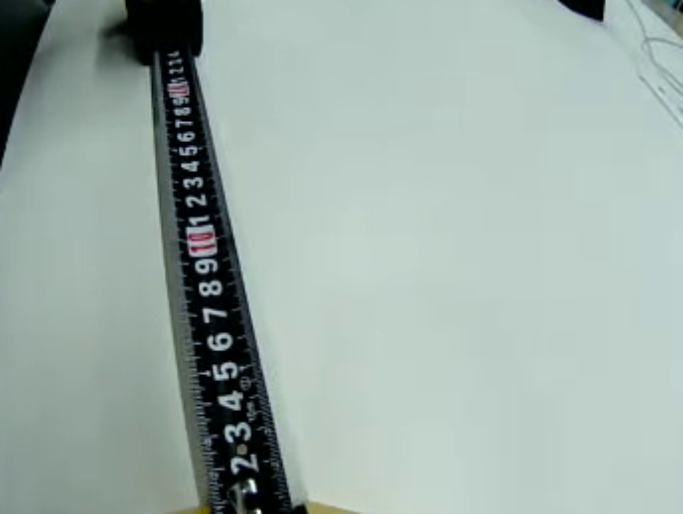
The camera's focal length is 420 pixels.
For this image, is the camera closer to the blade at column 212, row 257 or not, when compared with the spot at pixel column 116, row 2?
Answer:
yes
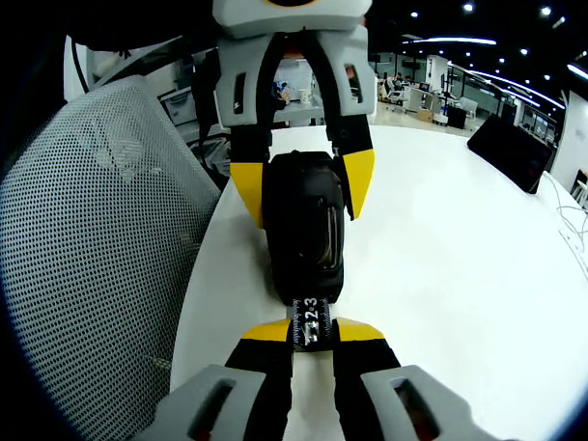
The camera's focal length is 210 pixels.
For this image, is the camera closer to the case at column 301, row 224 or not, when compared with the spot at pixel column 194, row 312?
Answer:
yes
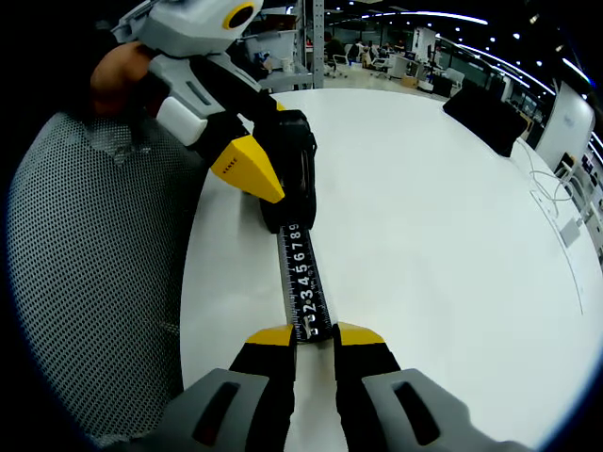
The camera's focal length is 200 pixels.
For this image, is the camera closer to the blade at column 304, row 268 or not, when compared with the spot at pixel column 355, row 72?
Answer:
yes
